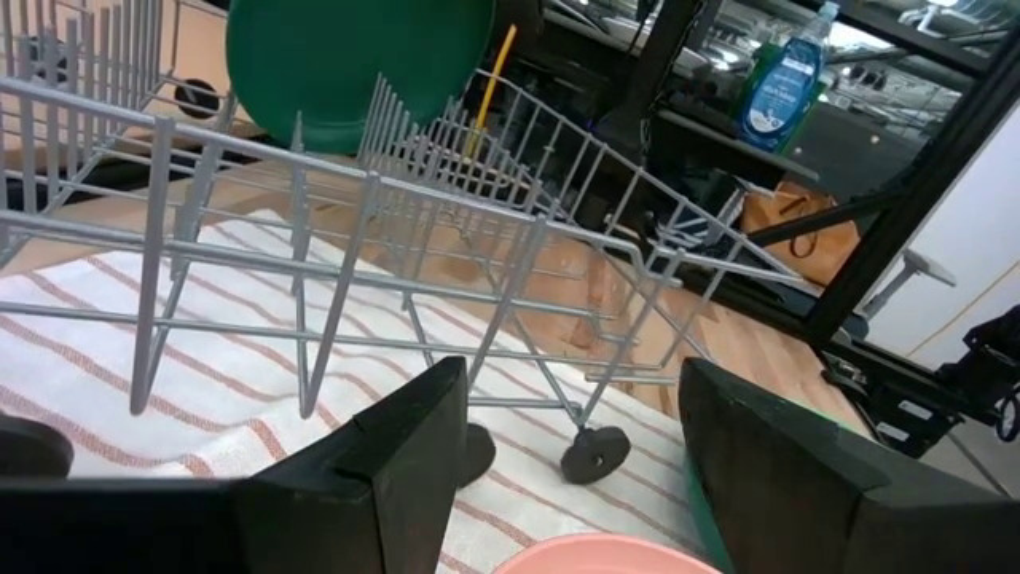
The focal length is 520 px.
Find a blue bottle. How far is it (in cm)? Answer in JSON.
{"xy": [776, 104], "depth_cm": 100.3}
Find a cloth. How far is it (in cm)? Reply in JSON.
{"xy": [220, 424], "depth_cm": 24.8}
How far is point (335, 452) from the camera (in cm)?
6.6
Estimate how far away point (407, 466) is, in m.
0.069
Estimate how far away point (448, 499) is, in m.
0.092
